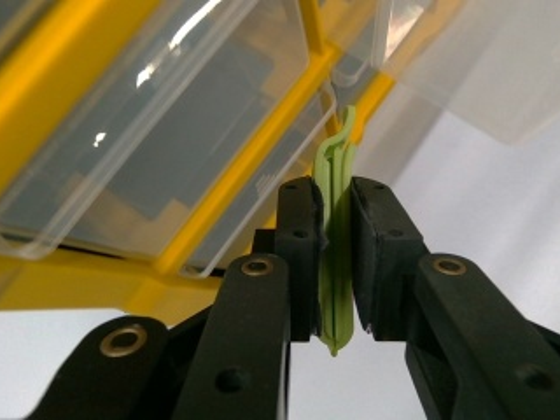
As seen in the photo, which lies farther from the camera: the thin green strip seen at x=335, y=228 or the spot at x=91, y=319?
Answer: The more distant is the spot at x=91, y=319.
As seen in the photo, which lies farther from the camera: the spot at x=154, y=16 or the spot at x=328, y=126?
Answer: The more distant is the spot at x=328, y=126.
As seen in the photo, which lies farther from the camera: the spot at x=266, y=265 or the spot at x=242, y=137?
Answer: The more distant is the spot at x=242, y=137.
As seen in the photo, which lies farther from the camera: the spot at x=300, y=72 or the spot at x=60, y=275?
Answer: The more distant is the spot at x=300, y=72.
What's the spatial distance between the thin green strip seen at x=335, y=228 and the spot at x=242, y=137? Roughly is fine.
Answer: Looks like 3 inches.
